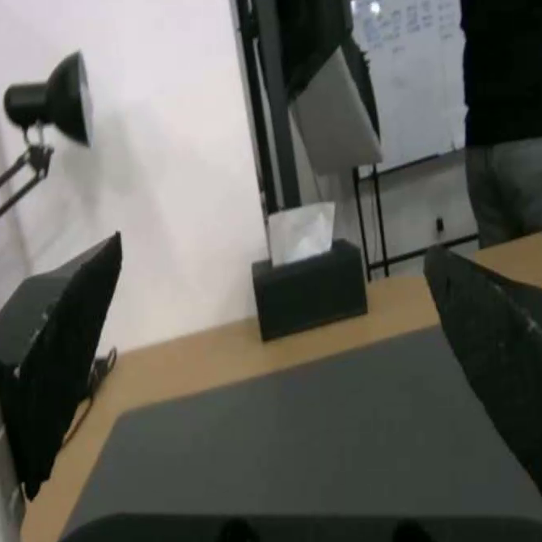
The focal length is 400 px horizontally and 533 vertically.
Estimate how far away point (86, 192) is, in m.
0.850
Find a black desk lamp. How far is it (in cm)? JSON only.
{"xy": [60, 102], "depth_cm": 64.4}
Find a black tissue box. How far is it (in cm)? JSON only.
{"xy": [319, 290], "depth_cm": 70.7}
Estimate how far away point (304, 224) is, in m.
0.748
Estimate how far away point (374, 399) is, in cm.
47.4
